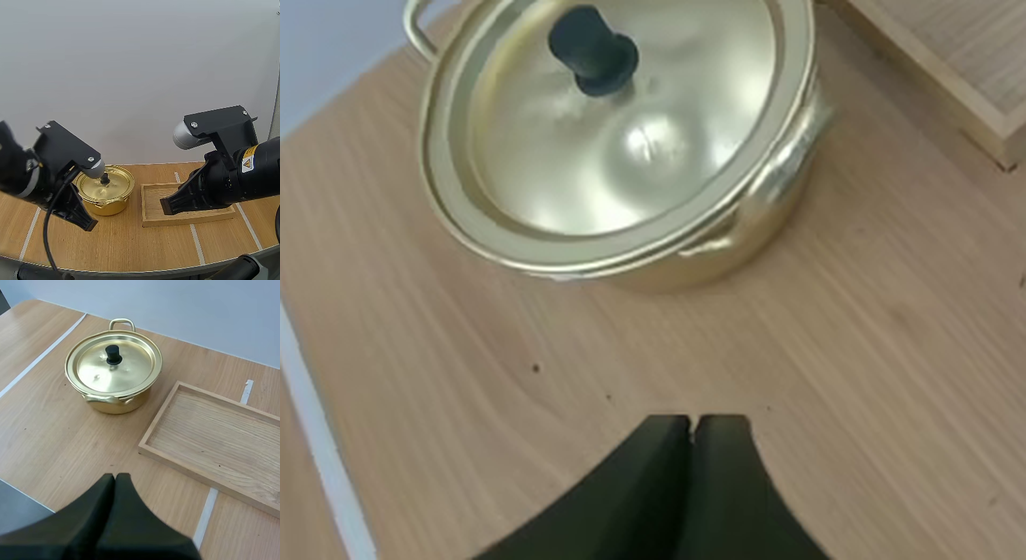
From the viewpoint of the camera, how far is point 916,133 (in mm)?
308

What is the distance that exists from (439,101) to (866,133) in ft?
0.514

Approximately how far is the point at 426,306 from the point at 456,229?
9.8cm

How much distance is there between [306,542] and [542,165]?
0.189 meters

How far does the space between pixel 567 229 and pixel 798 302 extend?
0.093 metres

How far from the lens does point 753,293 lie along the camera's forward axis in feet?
1.033

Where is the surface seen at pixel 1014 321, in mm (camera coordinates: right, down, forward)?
(126, 15, 276)

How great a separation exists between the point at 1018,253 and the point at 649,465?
0.721 ft

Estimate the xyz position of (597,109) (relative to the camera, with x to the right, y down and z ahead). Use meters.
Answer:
(-0.018, -0.056, 0.276)

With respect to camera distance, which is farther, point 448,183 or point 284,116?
point 284,116

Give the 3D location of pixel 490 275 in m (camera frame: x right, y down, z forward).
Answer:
(-0.066, -0.003, 0.361)

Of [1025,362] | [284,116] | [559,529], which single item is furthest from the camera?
[284,116]

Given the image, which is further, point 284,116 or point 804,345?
point 284,116

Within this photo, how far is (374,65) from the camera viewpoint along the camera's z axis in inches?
16.46

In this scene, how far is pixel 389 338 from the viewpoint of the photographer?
370mm

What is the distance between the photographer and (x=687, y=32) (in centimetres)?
27.2

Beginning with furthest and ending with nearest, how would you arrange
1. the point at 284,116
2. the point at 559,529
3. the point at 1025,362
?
1. the point at 284,116
2. the point at 1025,362
3. the point at 559,529

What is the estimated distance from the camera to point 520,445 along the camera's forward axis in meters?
0.334

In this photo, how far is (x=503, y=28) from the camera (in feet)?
0.977

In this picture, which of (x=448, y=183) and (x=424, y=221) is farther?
(x=424, y=221)

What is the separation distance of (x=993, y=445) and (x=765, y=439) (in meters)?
0.079

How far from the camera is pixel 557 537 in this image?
89 millimetres

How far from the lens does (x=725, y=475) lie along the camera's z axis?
10.4cm
